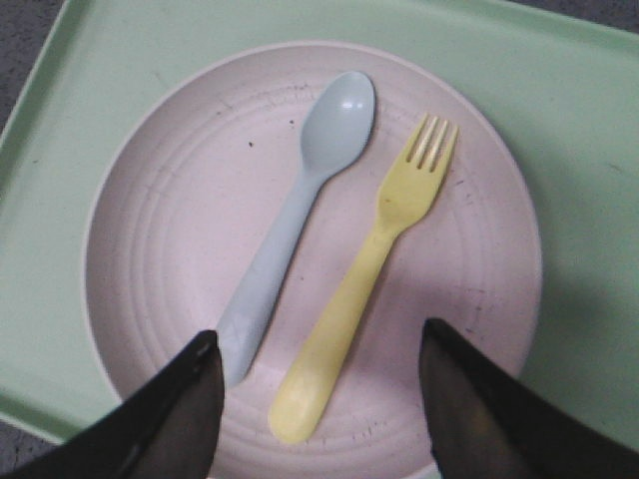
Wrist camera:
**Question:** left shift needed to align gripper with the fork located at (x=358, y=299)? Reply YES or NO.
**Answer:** NO.

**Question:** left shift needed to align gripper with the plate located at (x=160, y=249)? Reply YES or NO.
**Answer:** YES.

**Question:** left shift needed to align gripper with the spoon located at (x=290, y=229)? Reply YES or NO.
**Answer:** YES.

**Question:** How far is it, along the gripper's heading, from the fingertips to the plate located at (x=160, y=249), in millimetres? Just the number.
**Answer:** 118

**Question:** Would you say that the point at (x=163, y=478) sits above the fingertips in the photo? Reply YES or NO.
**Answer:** NO.

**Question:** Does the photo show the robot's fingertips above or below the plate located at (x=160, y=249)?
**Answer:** Below.

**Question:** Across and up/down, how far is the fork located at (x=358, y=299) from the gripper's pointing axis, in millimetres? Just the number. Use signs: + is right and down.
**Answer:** (15, 35)

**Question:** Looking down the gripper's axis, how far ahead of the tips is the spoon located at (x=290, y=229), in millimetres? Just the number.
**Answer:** 113

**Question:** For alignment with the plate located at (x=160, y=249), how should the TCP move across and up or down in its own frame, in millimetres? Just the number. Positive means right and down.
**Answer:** (-78, 21)

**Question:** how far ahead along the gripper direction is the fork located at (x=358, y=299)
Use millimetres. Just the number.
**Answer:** 95

